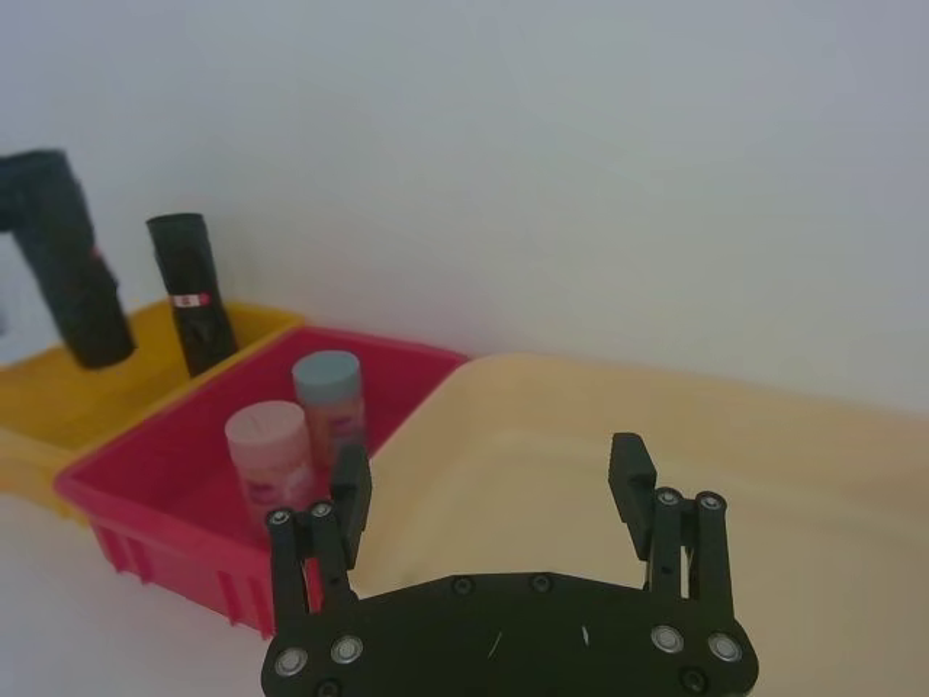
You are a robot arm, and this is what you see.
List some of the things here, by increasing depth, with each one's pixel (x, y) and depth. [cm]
pink lidded jar: [269, 442]; 34.5 cm
black cylinder: [42, 204]; 35.5 cm
red plastic bin: [163, 503]; 40.2 cm
pink lidded jar: [327, 382]; 40.5 cm
beige plastic bin: [504, 466]; 43.7 cm
black cylinder: [183, 251]; 48.4 cm
yellow plastic bin: [54, 411]; 49.7 cm

